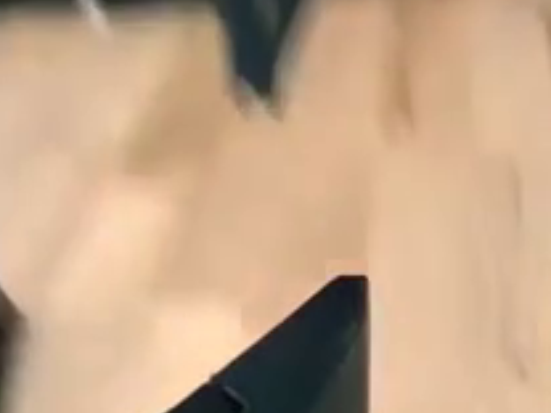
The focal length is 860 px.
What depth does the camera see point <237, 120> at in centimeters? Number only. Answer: 49.2
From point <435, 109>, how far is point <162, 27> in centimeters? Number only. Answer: 23.1
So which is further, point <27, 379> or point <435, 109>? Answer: point <435, 109>
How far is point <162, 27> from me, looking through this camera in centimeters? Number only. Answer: 60.5
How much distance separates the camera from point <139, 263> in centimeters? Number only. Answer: 41.2
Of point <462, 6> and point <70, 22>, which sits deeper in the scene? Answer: point <70, 22>
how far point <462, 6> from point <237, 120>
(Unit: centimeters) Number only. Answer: 17.5
